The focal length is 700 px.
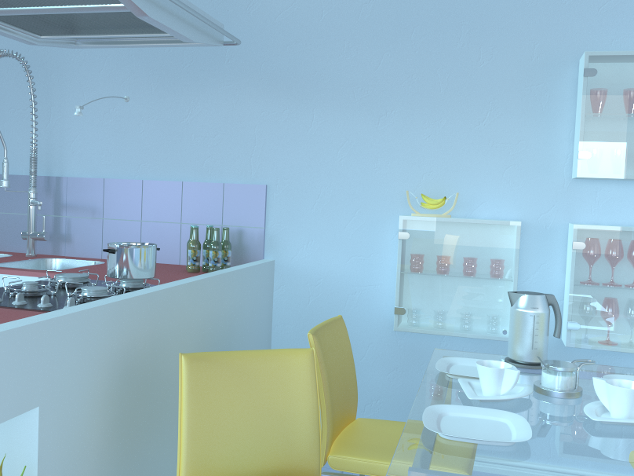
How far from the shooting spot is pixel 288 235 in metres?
2.98

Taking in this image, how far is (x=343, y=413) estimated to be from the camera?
213 centimetres

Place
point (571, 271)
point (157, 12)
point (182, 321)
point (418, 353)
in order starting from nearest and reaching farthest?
point (157, 12), point (182, 321), point (571, 271), point (418, 353)

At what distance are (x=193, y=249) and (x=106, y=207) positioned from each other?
63cm

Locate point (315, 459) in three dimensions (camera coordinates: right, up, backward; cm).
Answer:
(-1, -54, -171)

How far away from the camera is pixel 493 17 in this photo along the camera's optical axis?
2.74m

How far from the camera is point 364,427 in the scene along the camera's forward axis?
2.17 m

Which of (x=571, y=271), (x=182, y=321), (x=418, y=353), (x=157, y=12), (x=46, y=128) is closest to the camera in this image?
(x=157, y=12)

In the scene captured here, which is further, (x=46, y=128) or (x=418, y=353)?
(x=46, y=128)

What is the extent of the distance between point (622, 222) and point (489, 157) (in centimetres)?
55

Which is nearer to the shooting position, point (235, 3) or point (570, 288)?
point (570, 288)

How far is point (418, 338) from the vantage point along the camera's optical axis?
2.87 meters

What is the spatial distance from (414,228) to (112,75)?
5.09 ft

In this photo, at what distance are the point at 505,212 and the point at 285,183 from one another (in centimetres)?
91

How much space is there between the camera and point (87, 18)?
1983mm

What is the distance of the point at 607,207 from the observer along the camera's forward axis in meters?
2.67

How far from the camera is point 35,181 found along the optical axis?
3.12 m

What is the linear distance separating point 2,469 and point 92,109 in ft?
6.76

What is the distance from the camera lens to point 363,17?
113 inches

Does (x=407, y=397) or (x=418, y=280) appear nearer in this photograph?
(x=418, y=280)

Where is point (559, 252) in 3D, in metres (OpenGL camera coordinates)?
(0.94, -0.06, -2.72)

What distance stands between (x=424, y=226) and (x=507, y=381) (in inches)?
40.0

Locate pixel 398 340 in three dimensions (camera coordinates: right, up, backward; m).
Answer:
(0.34, -0.42, -2.89)
